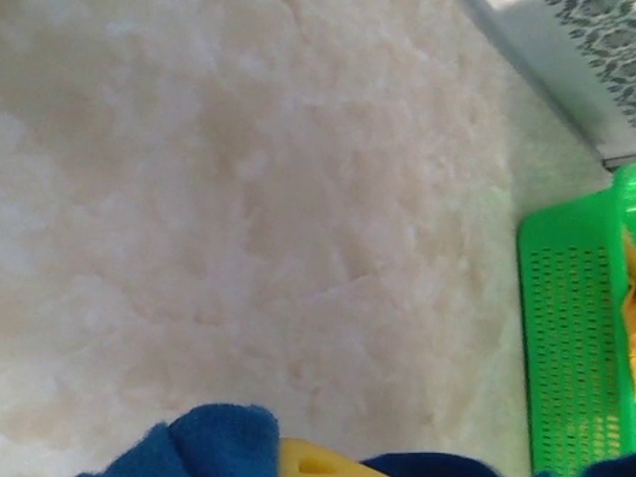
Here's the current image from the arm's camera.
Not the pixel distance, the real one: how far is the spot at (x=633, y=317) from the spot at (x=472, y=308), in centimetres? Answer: Approx. 11.9 centimetres.
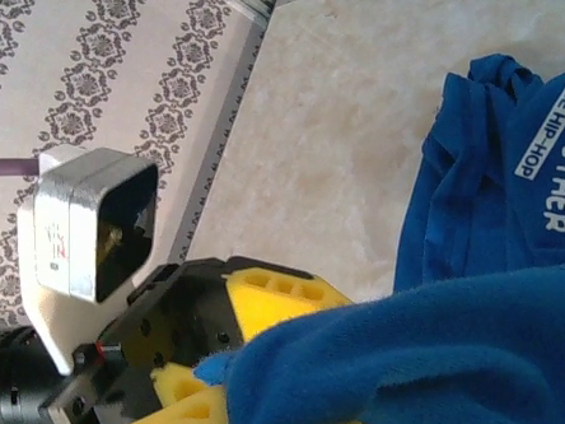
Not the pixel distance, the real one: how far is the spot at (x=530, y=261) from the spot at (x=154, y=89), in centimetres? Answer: Approx. 58.5 centimetres.
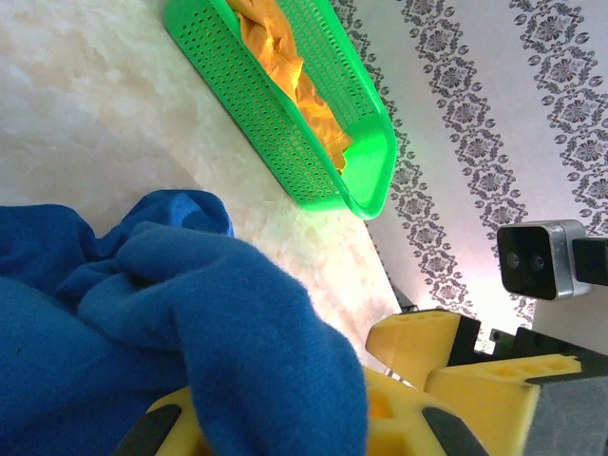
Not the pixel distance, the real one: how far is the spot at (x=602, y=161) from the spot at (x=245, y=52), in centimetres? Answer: Approx. 51.5 centimetres.
